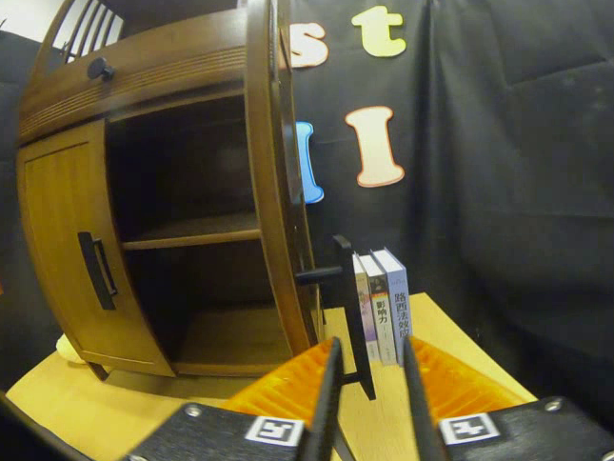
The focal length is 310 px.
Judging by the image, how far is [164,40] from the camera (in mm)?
350

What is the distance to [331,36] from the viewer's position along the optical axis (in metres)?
0.95

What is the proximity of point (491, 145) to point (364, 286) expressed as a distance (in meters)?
0.59

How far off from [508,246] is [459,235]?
0.22m

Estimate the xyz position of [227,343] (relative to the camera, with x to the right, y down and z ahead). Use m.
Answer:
(-0.179, 0.273, 0.603)

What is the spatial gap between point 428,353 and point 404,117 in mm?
1032

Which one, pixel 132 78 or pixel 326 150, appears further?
pixel 326 150

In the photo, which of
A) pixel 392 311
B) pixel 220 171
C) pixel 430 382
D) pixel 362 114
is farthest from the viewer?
pixel 362 114

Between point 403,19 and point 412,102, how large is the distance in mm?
423

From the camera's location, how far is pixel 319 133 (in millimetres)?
1023

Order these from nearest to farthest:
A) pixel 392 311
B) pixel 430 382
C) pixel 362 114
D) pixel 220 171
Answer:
pixel 430 382 → pixel 392 311 → pixel 220 171 → pixel 362 114

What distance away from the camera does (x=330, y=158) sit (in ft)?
3.40

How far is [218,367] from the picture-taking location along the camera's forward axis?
0.52 metres

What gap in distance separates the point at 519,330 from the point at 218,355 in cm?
78.7

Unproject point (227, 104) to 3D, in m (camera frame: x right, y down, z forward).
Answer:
(-0.136, -0.219, 0.437)

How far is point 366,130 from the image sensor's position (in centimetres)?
99.4

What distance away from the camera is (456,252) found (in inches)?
36.91

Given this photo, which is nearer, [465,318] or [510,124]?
[510,124]

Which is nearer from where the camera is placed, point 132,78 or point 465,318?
point 132,78

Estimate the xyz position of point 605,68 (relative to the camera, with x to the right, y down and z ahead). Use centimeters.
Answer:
(63.2, -39.7, 32.2)

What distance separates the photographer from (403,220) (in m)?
1.04

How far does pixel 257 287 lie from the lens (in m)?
0.81

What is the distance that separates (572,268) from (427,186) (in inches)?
23.35
